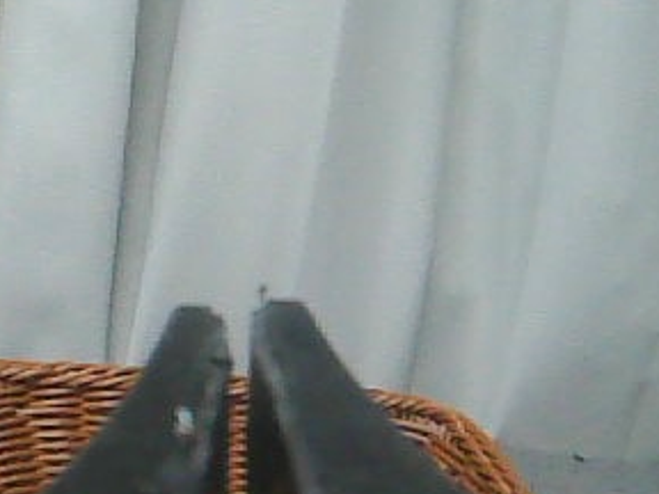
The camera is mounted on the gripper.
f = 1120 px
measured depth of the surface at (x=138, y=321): 677mm
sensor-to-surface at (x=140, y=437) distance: 84mm
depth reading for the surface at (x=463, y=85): 689mm
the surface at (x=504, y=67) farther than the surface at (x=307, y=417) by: 599mm
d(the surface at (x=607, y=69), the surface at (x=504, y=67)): 67mm
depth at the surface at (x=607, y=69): 644mm
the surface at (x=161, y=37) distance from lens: 645mm
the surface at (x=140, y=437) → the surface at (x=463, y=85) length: 623mm
